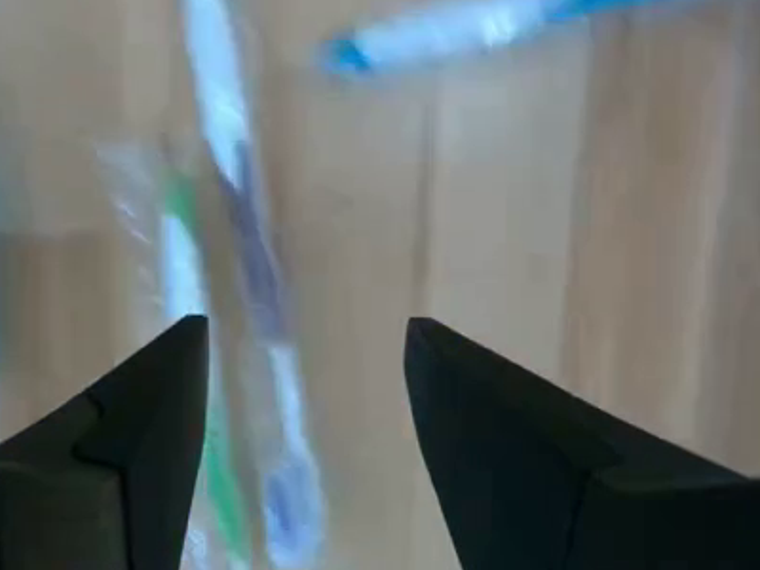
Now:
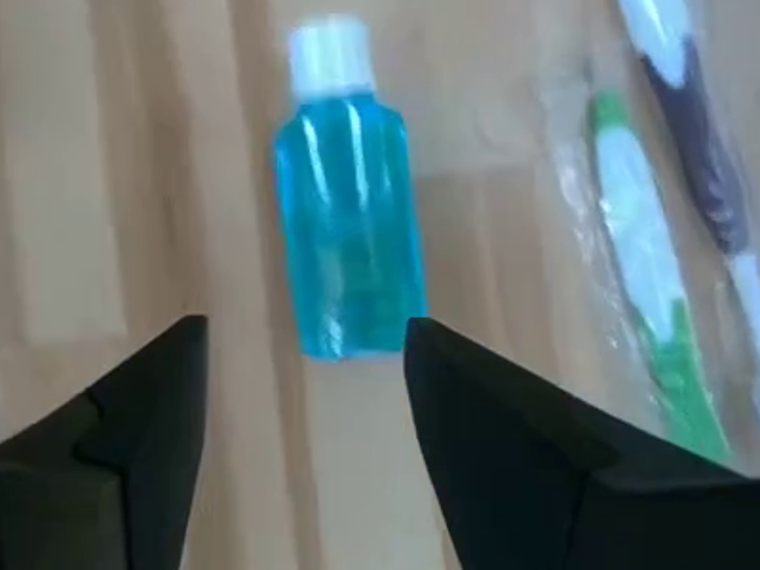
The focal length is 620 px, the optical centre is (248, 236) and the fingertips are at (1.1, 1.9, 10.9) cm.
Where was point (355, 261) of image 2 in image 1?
out of view
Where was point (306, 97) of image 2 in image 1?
out of view
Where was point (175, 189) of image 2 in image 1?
out of view
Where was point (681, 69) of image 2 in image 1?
[235, 167]
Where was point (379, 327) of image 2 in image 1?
out of view
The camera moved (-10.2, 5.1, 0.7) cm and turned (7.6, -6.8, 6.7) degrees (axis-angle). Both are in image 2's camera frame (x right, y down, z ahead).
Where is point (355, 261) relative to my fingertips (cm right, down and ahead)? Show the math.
Same point in image 1: out of view, so can't triangulate
Depth ≈ 16.3 cm
Right of the camera = (x - centre x) * depth / focal length = (355 - 248) * 16.3 / 620 = 2.8 cm
Down from the camera = (y - centre y) * depth / focal length = (261 - 236) * 16.3 / 620 = 0.7 cm
From the fingertips = (right, down, depth) - fingertips = (2.8, 0.7, 16.3) - (1.1, 1.9, 10.9) = (1.7, -1.2, 5.4) cm
Between the fingers? no
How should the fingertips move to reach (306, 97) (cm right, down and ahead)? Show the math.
Same point in image 1: out of view, so can't triangulate
Depth ≈ 16.2 cm
Right of the camera = (x - centre x) * depth / focal length = (306 - 248) * 16.2 / 620 = 1.5 cm
Down from the camera = (y - centre y) * depth / focal length = (97 - 236) * 16.2 / 620 = -3.6 cm
From the fingertips = (right, down, depth) - fingertips = (1.5, -3.6, 16.2) - (1.1, 1.9, 10.9) = (0.4, -5.5, 5.3) cm
Between the fingers? no
